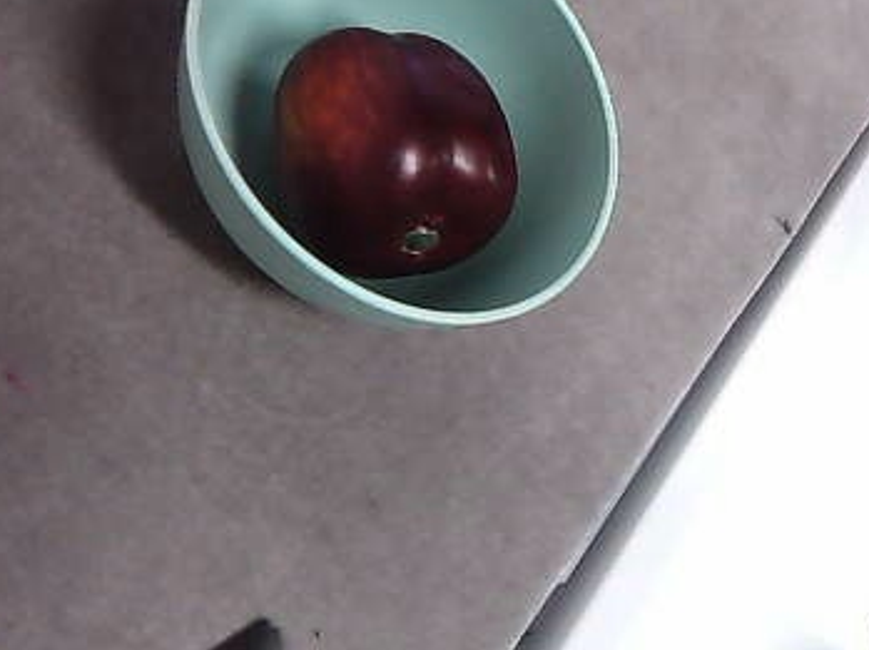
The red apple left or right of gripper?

Left.

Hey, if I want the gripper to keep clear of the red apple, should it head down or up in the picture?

Down.

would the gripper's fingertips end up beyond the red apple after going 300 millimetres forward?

Yes.

